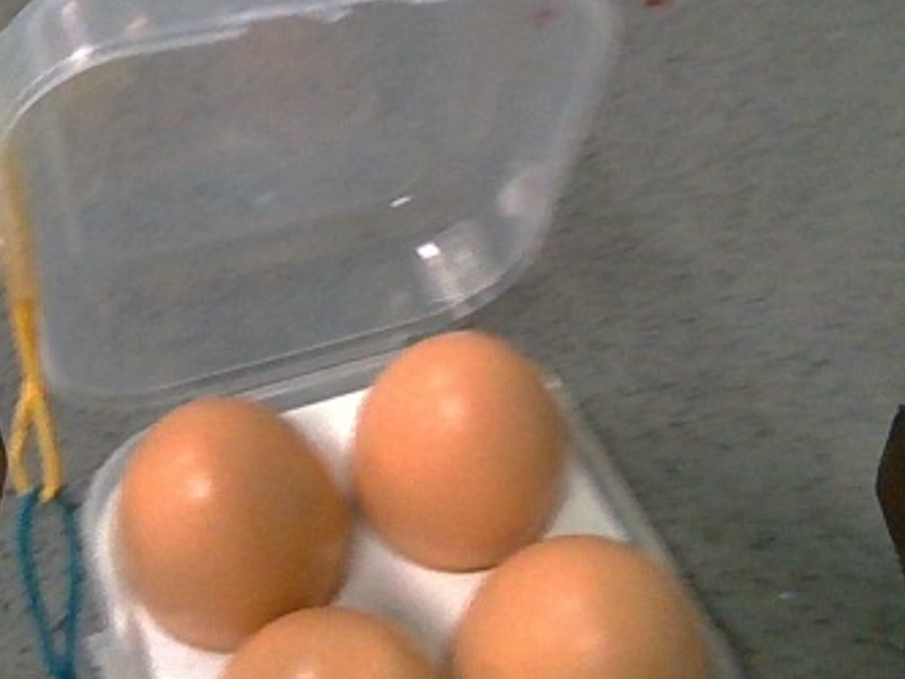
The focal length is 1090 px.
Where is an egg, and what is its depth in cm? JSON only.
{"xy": [235, 522], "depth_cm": 18.3}
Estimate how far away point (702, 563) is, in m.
0.24
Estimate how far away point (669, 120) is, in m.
0.37
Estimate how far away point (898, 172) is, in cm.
34.9
